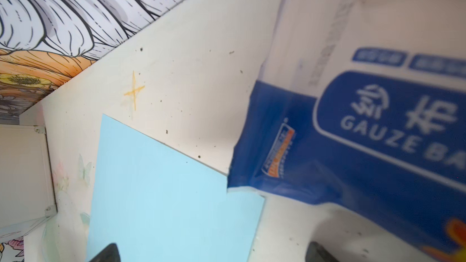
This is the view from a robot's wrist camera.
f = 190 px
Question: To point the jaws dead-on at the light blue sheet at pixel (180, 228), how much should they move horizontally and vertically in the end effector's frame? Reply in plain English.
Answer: Aligning the claw with the light blue sheet at pixel (180, 228) in the gripper frame takes 1.1 inches to the left and 1.9 inches down.

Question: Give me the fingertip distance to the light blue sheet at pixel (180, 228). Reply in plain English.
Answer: The Euclidean distance from the gripper fingertips to the light blue sheet at pixel (180, 228) is 3.1 inches.

